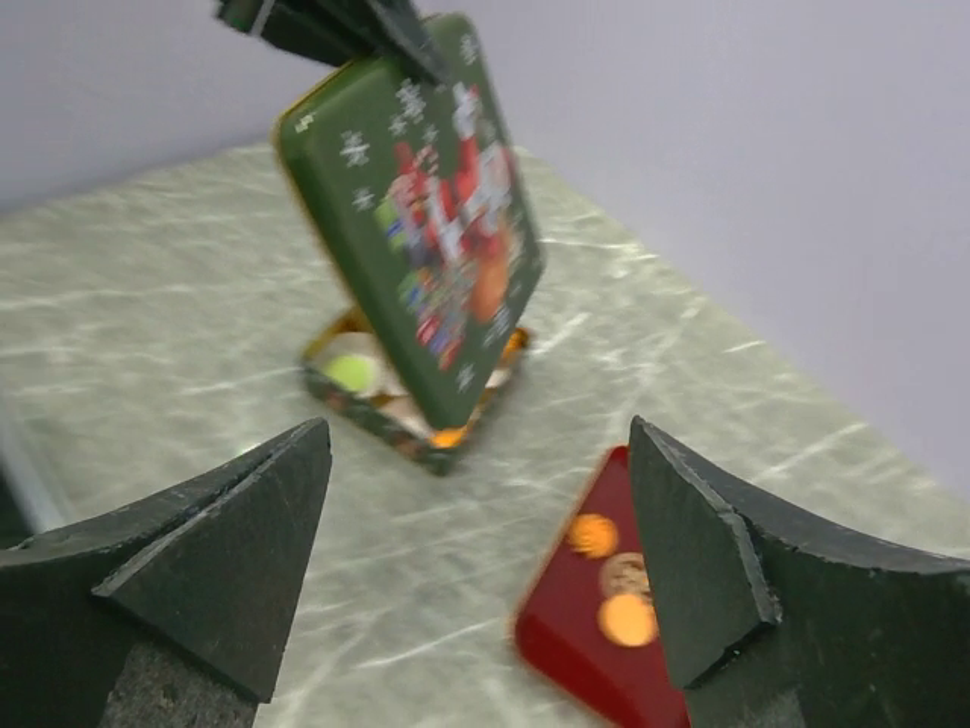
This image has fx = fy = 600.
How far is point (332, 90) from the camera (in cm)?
23.5
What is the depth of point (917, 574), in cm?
4.6
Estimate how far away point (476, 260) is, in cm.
32.4
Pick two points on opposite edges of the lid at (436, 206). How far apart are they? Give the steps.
Physical span ≈ 16.8 cm
Edge pixels: (357, 62), (508, 339)
Span in pixels = sqrt((508 - 357)^2 + (339 - 62)^2) = 315 px
